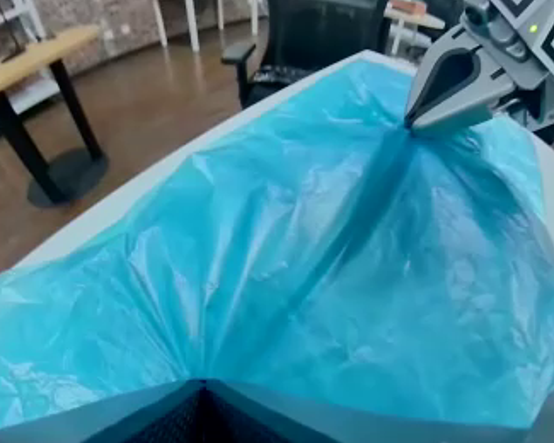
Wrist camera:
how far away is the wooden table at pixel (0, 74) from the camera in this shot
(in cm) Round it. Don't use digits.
Fifty-five centimetres
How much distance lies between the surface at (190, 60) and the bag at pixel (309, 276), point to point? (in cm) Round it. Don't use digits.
Three hundred sixteen centimetres
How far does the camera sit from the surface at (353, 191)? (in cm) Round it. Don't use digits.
Nineteen centimetres
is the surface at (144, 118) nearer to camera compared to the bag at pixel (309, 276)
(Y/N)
N
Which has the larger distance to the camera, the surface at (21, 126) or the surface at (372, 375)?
The surface at (21, 126)
